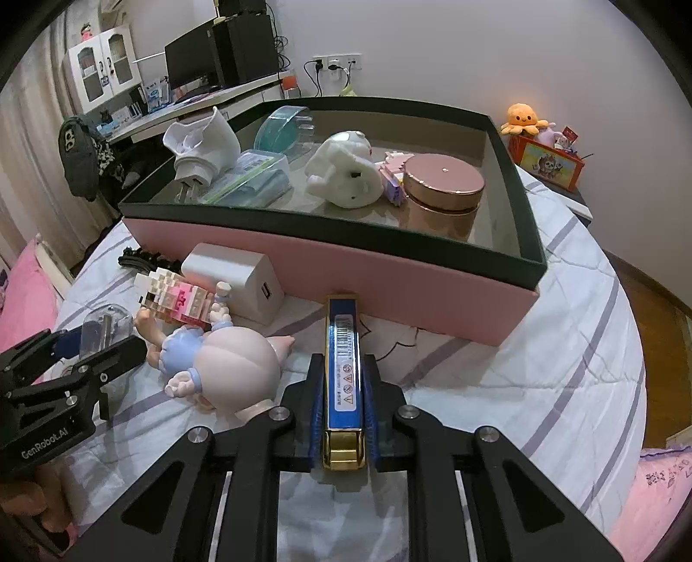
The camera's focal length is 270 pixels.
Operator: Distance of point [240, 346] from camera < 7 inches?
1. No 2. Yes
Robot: 2
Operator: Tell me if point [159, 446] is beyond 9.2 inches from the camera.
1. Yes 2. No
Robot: 2
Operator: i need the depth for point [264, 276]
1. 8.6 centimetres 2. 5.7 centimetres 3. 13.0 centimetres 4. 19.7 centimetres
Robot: 3
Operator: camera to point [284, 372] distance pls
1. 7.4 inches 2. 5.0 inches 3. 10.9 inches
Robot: 2
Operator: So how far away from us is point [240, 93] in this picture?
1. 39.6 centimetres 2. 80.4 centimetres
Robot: 2
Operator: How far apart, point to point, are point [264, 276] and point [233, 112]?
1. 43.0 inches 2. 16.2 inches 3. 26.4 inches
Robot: 1
